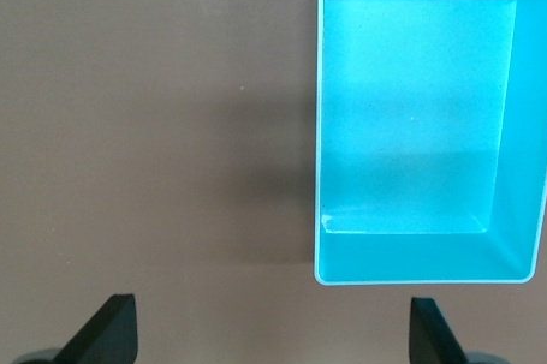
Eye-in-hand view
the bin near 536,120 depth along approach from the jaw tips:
329 mm.
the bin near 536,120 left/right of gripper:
Right.
